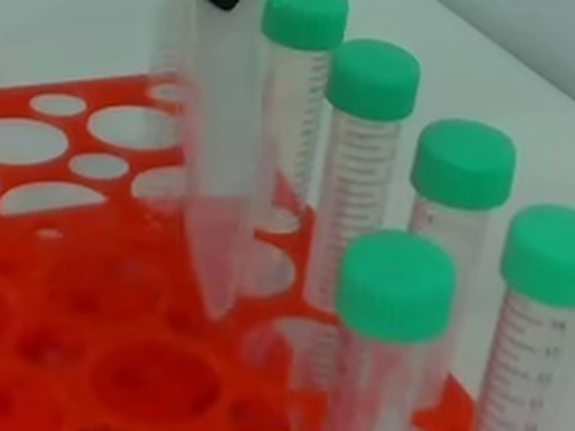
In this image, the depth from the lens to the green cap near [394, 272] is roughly 237 millimetres.
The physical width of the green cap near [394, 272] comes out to 19 millimetres.
